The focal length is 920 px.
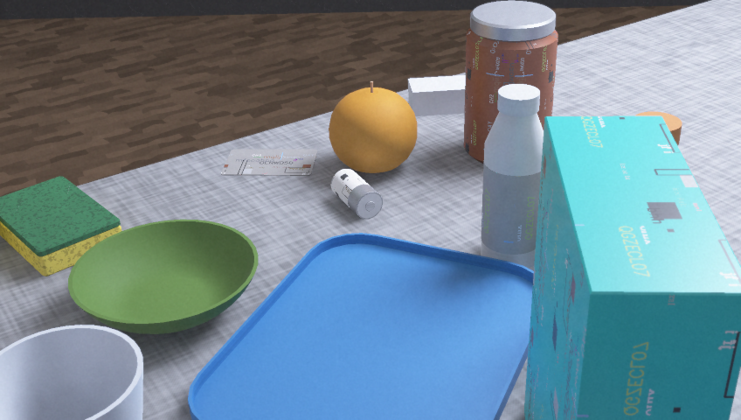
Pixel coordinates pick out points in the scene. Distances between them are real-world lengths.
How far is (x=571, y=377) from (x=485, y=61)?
47.4cm

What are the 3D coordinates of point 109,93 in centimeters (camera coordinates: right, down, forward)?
(-91.2, -40.8, 320.2)

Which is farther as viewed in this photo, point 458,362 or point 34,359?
point 458,362

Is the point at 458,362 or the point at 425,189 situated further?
the point at 425,189

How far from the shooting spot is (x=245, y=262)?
689 millimetres

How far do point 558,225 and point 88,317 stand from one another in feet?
1.295

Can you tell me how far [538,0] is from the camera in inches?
151.74

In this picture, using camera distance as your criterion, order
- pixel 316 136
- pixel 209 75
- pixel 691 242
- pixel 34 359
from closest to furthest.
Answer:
pixel 691 242 → pixel 34 359 → pixel 316 136 → pixel 209 75

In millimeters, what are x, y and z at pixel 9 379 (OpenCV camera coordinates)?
(-202, 94, 511)

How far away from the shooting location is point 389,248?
737 millimetres

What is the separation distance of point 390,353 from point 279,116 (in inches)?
95.04

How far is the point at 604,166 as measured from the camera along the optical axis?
42.3 cm

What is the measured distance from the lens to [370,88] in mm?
829

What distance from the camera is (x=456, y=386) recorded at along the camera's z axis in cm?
59.2

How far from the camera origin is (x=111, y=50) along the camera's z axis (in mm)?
3584

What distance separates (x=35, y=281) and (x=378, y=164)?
0.307 meters

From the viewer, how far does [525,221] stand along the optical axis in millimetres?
689
